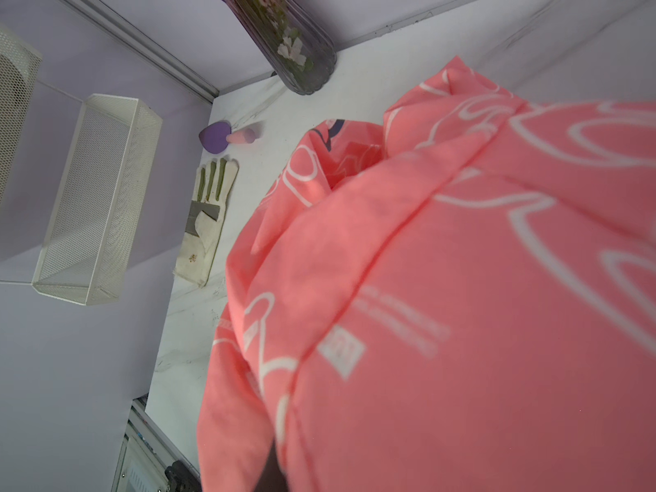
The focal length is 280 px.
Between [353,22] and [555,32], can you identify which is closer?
[555,32]

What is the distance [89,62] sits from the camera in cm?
49.2

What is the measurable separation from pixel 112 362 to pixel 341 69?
71.4 cm

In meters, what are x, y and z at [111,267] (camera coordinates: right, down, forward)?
(-0.368, 0.034, 0.447)

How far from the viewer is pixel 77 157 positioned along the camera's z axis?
0.473 meters

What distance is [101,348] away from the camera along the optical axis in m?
0.551

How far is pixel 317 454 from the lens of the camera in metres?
0.084

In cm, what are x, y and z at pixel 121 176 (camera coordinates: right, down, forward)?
(-33.9, -10.7, 43.0)

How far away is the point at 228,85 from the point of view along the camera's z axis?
64.7 cm

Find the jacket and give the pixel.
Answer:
[454,297]

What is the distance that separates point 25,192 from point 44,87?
173mm

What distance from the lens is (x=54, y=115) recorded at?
17.99 inches

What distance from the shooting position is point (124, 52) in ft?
1.756

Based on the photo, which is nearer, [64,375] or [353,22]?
[353,22]

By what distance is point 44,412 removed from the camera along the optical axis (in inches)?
19.35

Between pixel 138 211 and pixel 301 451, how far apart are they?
0.546 meters

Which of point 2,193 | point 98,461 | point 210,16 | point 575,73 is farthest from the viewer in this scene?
point 98,461

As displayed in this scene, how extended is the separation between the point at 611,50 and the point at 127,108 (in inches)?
25.34
